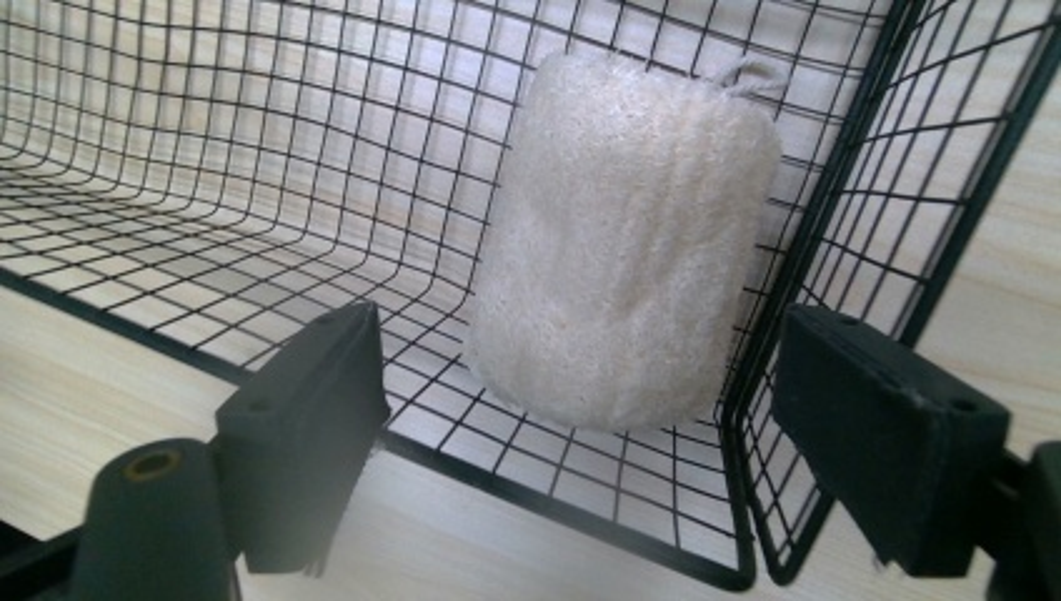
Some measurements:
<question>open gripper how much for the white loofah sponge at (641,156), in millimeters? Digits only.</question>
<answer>58</answer>
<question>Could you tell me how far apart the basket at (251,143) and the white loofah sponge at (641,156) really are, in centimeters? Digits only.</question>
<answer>16.1</answer>
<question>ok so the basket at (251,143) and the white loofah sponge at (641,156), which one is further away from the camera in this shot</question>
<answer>basket</answer>
